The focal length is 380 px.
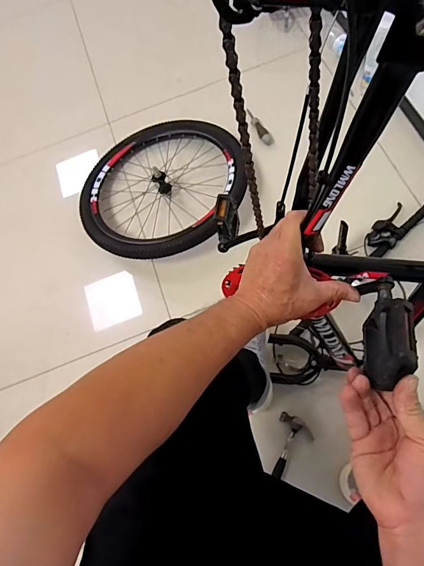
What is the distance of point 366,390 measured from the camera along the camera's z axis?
35.9cm

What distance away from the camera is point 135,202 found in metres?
1.186

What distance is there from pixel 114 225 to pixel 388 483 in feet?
3.324

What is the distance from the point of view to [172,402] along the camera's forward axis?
0.330 metres

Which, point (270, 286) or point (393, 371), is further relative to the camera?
point (270, 286)

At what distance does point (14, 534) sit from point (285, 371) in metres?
0.831

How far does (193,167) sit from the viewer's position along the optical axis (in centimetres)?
124.5

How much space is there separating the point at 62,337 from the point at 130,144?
2.193ft

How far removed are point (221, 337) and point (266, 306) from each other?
0.223 ft

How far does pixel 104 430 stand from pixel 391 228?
39.04 inches

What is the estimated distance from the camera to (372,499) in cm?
33.3

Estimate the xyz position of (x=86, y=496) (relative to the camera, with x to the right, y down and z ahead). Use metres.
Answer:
(-0.083, 0.142, 0.266)

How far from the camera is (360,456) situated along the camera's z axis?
0.367 metres

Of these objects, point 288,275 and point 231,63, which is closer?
point 231,63

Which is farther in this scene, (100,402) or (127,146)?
(127,146)

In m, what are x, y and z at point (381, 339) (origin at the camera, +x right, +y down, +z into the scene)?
(0.176, 0.058, 0.386)

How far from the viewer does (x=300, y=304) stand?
42.3 centimetres

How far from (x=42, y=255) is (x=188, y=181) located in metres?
0.517

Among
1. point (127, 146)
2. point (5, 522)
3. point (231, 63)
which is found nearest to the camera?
point (5, 522)

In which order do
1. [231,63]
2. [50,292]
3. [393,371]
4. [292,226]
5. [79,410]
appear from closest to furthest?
[231,63]
[79,410]
[393,371]
[292,226]
[50,292]

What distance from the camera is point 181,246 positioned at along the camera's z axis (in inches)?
41.30

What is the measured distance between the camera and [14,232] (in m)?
1.300

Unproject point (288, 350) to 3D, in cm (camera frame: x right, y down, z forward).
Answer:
(20.4, 17.4, 99.4)
